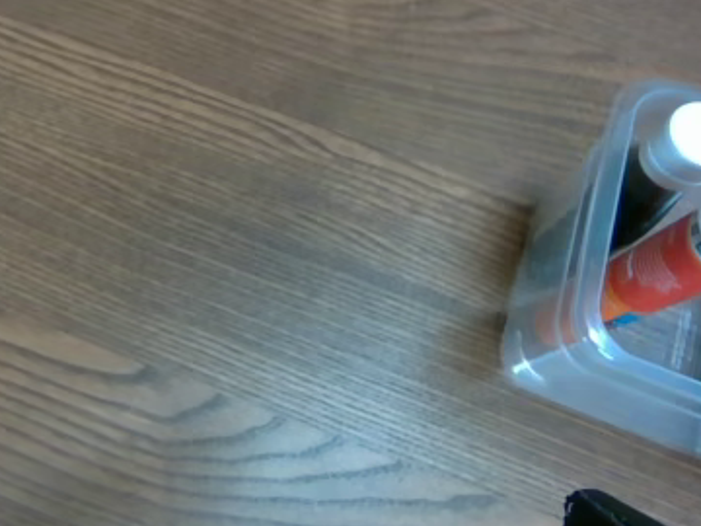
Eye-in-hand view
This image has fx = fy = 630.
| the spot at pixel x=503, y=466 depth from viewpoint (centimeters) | 32.2 |
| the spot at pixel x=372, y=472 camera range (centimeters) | 30.7 |
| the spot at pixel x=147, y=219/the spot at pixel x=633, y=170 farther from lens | spot at pixel x=147, y=219 |
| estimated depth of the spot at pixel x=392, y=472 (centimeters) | 30.9 |
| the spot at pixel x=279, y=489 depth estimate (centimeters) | 29.4 |
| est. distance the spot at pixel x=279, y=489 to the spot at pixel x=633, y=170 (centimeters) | 20.8 |
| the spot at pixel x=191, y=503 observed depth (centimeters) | 28.4 |
